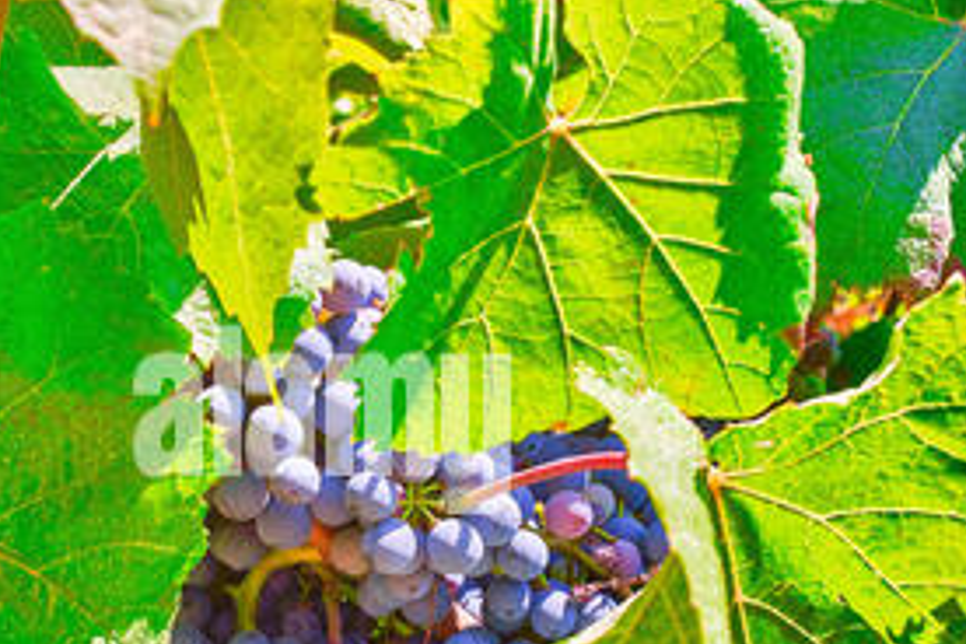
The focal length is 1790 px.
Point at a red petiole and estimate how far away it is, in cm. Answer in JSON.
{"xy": [537, 477], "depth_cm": 44.6}
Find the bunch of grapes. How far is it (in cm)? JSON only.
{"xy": [355, 628], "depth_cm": 48.2}
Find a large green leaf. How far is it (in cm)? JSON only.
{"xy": [852, 586], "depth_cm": 41.4}
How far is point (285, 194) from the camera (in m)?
0.356
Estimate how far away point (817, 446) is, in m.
0.409
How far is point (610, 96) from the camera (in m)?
0.414
